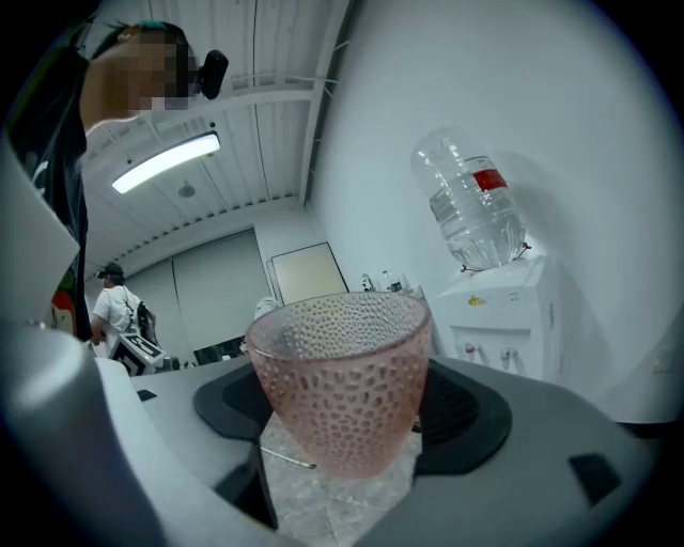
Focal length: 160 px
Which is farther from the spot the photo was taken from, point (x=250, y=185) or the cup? Point (x=250, y=185) is the farther one.
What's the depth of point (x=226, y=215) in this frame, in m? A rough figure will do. Around 2.4 metres.
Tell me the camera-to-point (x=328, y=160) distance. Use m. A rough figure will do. 1.6 metres from the camera.
